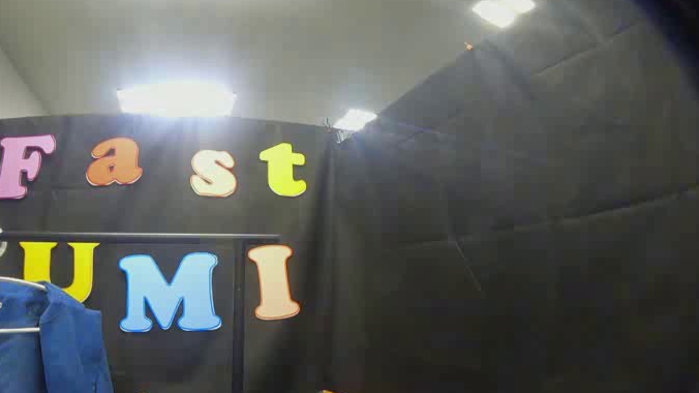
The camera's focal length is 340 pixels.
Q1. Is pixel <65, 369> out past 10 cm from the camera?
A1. Yes

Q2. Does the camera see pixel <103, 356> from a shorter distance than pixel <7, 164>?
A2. Yes

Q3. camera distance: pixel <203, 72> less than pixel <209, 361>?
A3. No

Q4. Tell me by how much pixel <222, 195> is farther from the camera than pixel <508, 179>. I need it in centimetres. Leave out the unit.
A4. 49.1

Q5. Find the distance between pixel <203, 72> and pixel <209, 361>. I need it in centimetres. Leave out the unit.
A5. 275.9

